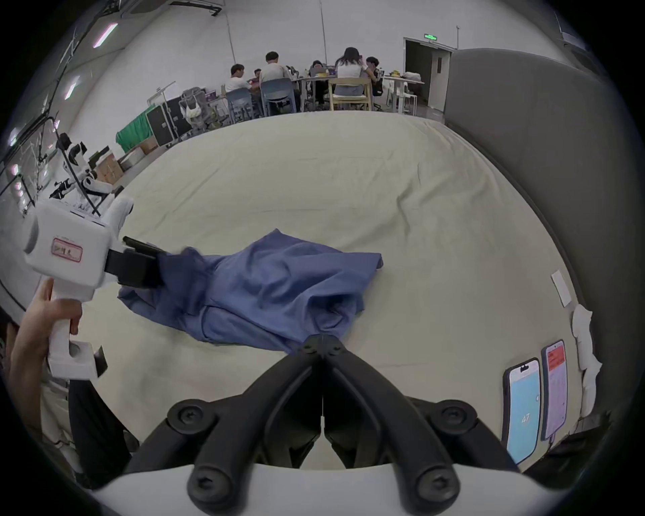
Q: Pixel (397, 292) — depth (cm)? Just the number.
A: 23.4
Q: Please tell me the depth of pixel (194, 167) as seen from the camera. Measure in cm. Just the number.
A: 57.9
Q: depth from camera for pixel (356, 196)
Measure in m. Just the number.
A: 0.360
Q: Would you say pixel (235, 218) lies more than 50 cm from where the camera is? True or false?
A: False
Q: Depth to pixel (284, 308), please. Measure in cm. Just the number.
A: 20.9
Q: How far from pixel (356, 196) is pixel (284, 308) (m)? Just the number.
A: 0.260
